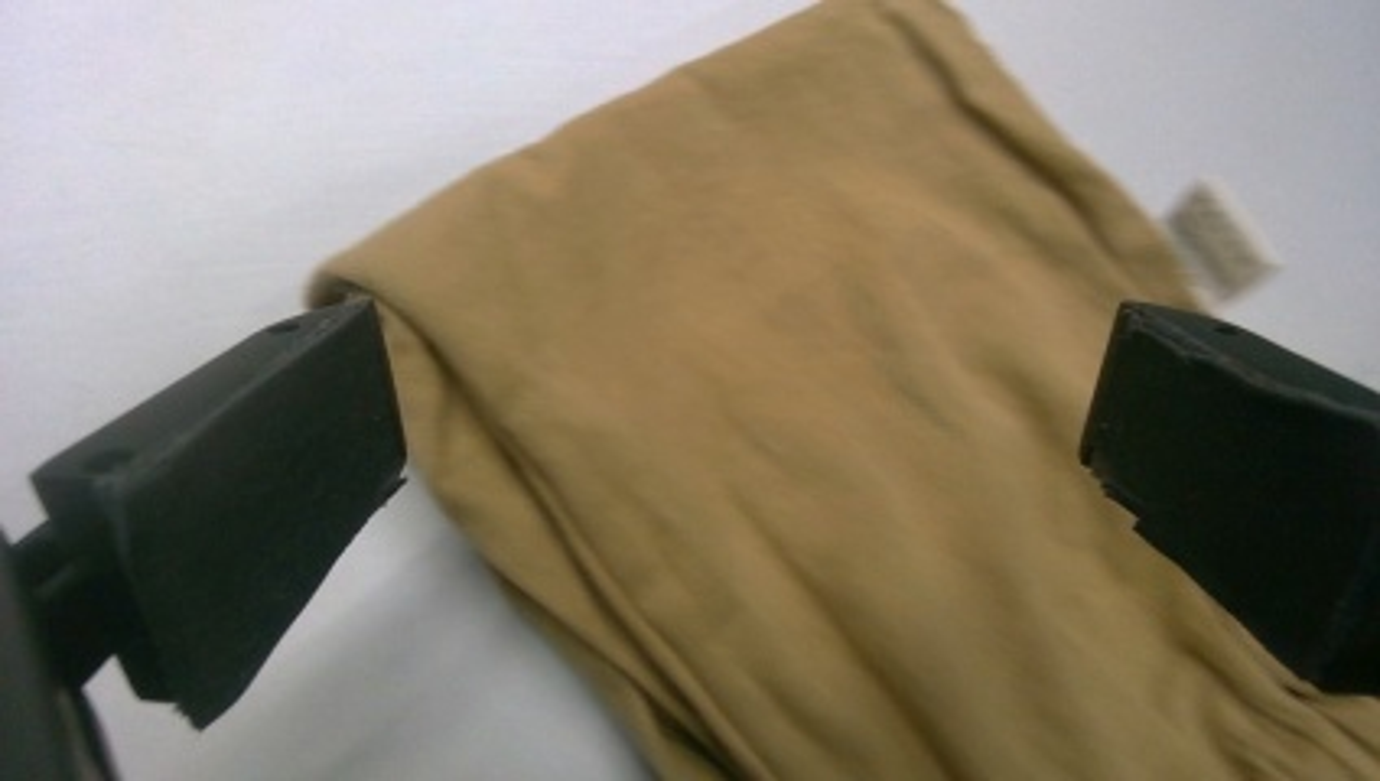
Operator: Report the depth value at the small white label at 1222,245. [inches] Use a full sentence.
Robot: Seen from the camera, the small white label at 1222,245 lies at a depth of 6.0in.
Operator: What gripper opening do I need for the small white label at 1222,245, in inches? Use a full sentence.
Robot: To fit around the small white label at 1222,245, the fingers should spread 0.6in.
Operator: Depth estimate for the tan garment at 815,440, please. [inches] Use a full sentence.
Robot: The estimated depth of the tan garment at 815,440 from the camera is 5.6in.
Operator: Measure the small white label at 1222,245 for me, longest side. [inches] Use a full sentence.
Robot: Physically, the small white label at 1222,245 is about 1.0in in length.
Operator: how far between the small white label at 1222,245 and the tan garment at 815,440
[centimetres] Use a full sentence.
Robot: A string stretched from the small white label at 1222,245 to the tan garment at 815,440 would measure 10.0cm.
